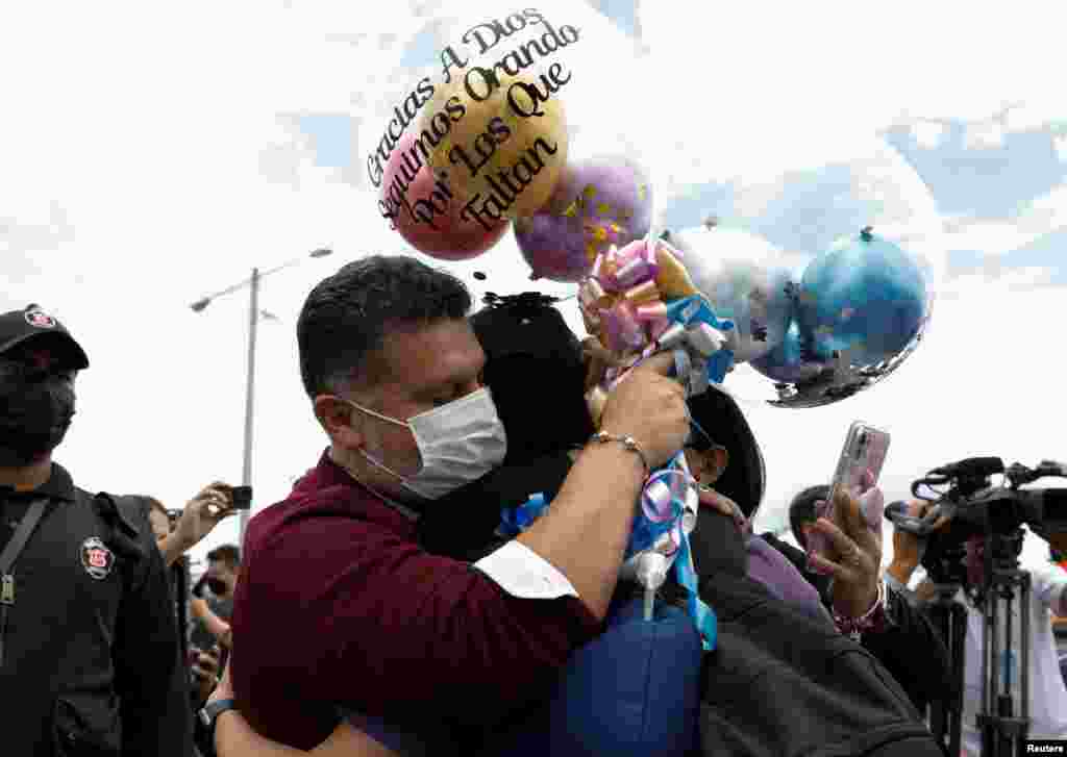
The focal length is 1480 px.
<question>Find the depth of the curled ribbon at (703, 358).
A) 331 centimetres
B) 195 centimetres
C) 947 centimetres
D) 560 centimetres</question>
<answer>B</answer>
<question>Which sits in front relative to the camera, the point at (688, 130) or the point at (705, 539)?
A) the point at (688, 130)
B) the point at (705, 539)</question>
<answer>B</answer>
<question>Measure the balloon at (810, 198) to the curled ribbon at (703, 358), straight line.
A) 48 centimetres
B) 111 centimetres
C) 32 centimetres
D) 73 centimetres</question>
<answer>A</answer>
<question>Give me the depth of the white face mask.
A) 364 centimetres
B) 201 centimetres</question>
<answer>B</answer>
